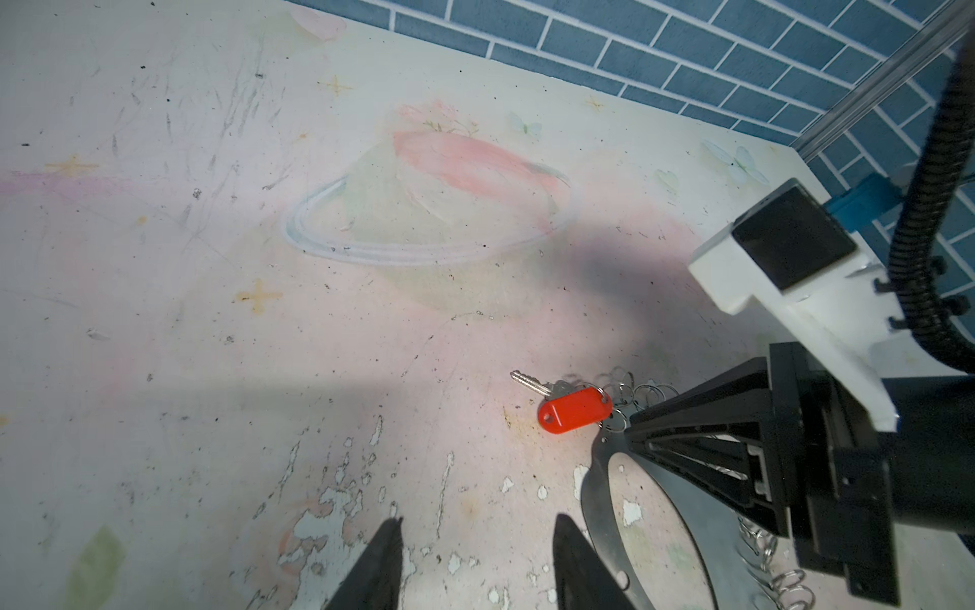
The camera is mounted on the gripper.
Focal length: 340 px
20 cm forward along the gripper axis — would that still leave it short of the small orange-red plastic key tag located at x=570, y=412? Nope.
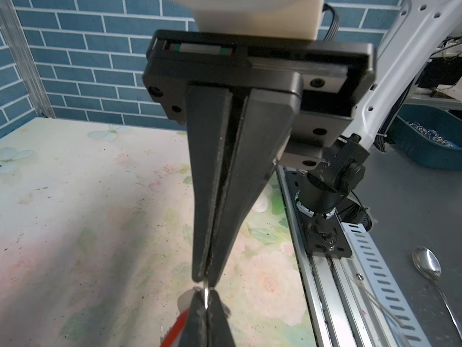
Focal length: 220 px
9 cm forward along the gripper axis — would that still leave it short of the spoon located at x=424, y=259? Yep.
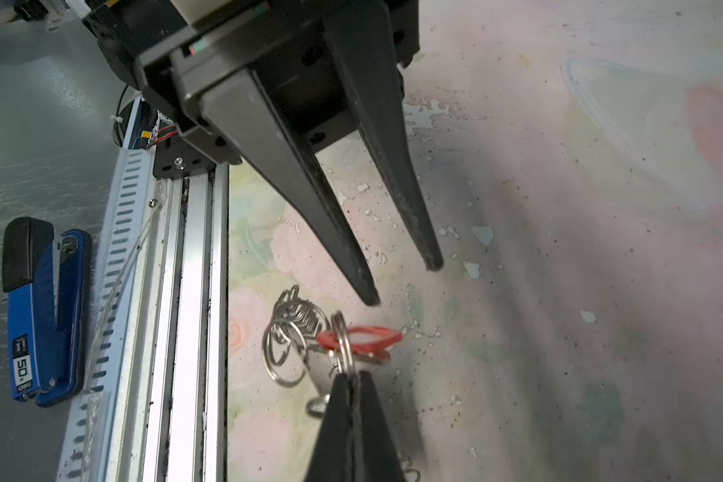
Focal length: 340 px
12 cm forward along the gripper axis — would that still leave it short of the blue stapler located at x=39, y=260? Yep.
